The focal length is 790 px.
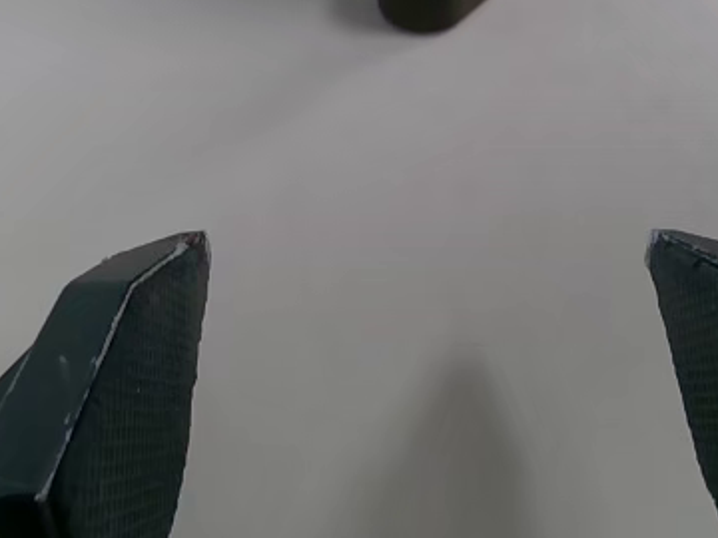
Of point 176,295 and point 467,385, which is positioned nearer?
point 176,295

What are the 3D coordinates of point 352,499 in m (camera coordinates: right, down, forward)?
(-0.001, 0.034, 0.120)

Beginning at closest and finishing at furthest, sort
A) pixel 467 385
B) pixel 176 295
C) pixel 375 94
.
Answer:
pixel 176 295
pixel 467 385
pixel 375 94

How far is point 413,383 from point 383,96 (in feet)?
0.232

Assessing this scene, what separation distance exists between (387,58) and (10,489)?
0.141m

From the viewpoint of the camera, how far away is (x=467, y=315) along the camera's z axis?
0.448 ft

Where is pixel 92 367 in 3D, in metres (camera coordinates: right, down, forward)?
(-0.022, 0.008, 0.068)

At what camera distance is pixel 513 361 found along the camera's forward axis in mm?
130

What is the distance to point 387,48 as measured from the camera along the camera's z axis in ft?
0.596

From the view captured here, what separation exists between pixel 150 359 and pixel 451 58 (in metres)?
0.120

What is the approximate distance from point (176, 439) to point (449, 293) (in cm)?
6.3

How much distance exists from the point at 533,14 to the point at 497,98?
30mm

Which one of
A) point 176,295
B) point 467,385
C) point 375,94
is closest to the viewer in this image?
point 176,295

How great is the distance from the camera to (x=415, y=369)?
0.132m

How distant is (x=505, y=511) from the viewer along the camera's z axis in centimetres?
11.6

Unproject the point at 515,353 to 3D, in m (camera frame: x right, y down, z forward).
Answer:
(0.026, 0.014, 0.131)

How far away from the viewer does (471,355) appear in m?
0.132

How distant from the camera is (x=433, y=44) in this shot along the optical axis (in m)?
0.181

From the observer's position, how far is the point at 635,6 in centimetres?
18.1

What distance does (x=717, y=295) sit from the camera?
0.085 meters
